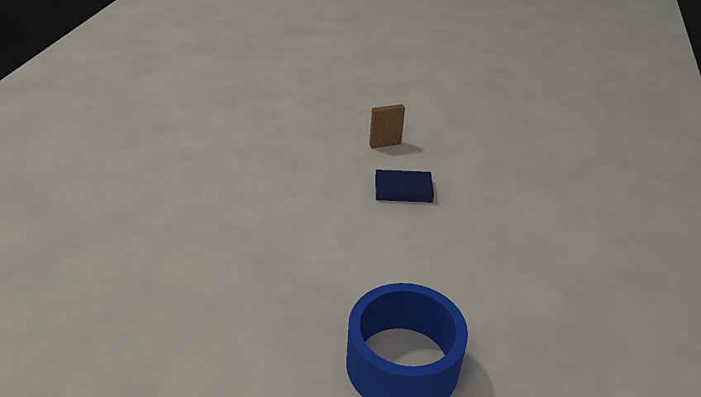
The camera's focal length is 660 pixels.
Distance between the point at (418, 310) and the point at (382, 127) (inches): 11.1
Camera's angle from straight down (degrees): 51
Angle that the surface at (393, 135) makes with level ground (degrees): 90
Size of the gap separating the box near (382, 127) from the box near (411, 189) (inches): 2.3
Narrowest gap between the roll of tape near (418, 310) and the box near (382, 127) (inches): 10.5
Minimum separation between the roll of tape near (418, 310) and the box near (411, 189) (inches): 6.6
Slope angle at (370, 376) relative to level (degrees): 90
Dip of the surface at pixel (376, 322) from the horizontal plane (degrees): 90
